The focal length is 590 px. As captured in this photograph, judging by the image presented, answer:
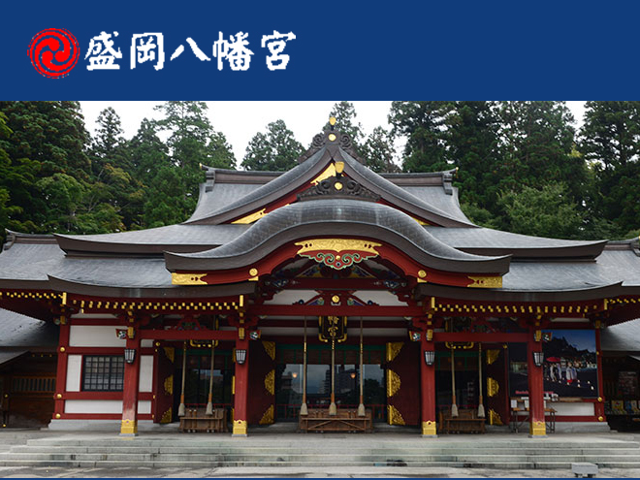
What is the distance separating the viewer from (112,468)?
1211 cm

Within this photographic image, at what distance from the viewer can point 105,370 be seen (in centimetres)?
1633

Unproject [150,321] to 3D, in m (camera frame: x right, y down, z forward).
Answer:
(-4.55, 2.19, 15.77)

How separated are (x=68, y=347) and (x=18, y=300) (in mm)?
1944

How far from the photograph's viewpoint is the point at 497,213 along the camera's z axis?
42594mm

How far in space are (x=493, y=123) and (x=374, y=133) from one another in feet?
37.8

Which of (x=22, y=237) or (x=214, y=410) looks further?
(x=22, y=237)

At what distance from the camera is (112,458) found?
12609mm

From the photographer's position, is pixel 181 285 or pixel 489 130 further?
pixel 489 130

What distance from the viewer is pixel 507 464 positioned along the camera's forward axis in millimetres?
12438

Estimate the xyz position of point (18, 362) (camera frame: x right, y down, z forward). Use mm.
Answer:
(-9268, 3761, 18047)

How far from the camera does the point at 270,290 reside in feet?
49.1

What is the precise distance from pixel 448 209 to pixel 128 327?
43.8 feet

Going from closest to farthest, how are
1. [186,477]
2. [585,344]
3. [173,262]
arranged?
1. [186,477]
2. [173,262]
3. [585,344]

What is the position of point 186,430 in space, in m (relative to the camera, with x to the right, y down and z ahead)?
(-3.55, 5.06, 15.60)

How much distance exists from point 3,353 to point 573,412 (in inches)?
649

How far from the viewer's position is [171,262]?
13562mm

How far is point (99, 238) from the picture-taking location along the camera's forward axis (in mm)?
17469

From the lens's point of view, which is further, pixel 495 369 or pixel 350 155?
pixel 350 155

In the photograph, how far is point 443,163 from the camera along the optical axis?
4431cm

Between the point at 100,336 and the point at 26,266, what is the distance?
2796 mm

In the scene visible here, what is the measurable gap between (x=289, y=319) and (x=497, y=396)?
6328 millimetres

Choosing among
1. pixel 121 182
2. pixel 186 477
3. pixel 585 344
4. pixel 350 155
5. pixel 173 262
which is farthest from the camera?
pixel 121 182
